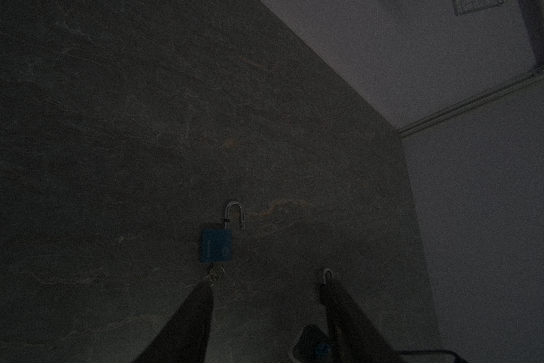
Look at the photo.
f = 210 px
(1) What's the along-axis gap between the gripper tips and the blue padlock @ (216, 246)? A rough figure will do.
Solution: 0.12 metres
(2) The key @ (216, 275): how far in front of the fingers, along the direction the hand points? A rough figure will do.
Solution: 0.11 metres
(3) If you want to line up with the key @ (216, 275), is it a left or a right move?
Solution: left
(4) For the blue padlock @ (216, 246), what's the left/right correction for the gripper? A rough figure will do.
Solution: left: 0.05 metres
